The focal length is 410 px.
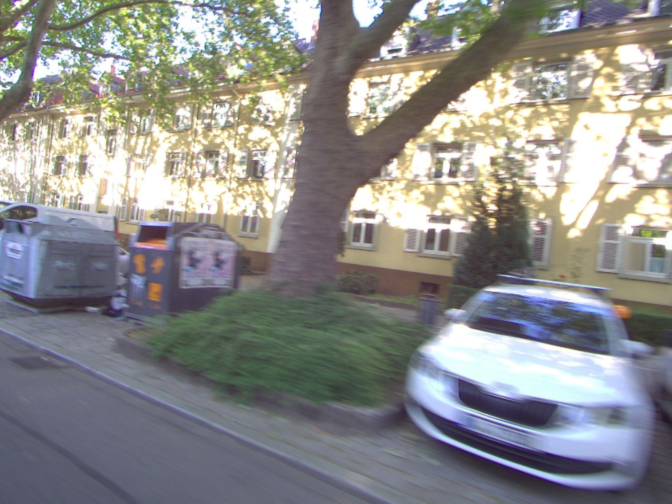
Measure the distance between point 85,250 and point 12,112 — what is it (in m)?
8.65

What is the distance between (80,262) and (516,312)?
711cm

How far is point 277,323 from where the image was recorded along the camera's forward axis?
530 centimetres

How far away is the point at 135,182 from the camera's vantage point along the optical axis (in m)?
27.5

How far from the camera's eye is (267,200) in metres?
21.7

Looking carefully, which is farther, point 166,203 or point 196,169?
point 166,203

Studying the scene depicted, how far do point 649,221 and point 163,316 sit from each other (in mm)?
15043

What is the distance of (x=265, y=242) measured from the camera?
21622 millimetres

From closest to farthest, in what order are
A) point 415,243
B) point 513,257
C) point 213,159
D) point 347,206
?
point 347,206 → point 513,257 → point 415,243 → point 213,159

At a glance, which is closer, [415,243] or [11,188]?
[415,243]

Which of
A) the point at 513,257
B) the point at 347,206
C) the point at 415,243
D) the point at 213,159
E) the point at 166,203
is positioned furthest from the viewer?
the point at 166,203

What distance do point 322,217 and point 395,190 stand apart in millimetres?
12704

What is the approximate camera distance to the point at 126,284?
7439 millimetres

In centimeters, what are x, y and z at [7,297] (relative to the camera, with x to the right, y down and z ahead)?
(-654, 88, 799)

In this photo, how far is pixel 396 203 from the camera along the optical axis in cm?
1825

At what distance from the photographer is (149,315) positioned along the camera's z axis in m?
6.75

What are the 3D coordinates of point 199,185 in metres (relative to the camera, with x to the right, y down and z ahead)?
(-8.09, -3.82, 24.39)

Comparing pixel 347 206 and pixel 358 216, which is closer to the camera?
pixel 347 206

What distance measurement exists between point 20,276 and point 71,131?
30.8 meters

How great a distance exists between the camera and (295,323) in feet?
17.3

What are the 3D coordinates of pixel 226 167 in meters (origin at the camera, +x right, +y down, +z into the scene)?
(-6.20, -4.61, 23.37)

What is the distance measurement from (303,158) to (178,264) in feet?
8.63

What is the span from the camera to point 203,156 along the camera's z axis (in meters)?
24.4
